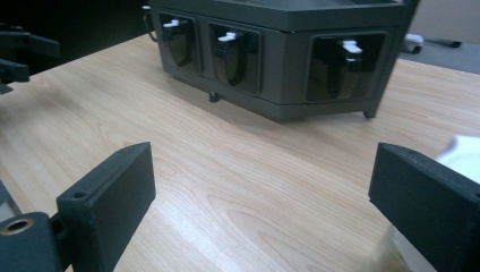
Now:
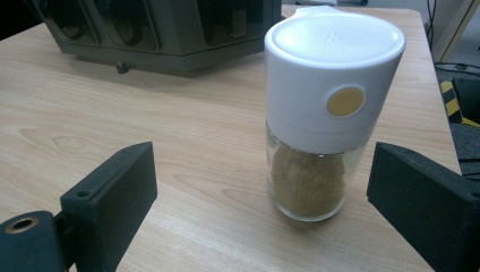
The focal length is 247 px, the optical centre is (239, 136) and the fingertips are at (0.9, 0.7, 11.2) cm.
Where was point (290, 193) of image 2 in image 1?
out of view
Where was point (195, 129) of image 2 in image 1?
[281, 185]
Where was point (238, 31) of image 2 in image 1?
[343, 94]
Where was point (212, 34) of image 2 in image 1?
[313, 90]
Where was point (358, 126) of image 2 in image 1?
out of view
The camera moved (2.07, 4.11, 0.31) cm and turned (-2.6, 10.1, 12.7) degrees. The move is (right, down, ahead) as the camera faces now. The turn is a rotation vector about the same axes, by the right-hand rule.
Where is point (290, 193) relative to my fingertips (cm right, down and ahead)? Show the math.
Match in image 1: out of view, so can't triangulate
Depth by eye ≈ 17.1 cm
Right of the camera = (x - centre x) × depth / focal length = (290 - 239) × 17.1 / 247 = 3.5 cm
Down from the camera = (y - centre y) × depth / focal length = (193 - 136) × 17.1 / 247 = 3.9 cm
From the fingertips = (right, down, depth) - fingertips = (3.5, 3.9, 17.1) - (0.9, 0.7, 11.2) = (2.6, 3.2, 5.9) cm
Between the fingers? no
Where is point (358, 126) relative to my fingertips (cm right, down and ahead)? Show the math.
Match in image 1: out of view, so can't triangulate
Depth by eye ≈ 12.1 cm
Right of the camera = (x - centre x) × depth / focal length = (358 - 239) × 12.1 / 247 = 5.8 cm
Down from the camera = (y - centre y) × depth / focal length = (126 - 136) × 12.1 / 247 = -0.5 cm
From the fingertips = (right, down, depth) - fingertips = (5.8, -0.5, 12.1) - (0.9, 0.7, 11.2) = (4.9, -1.2, 0.9) cm
Between the fingers? maybe
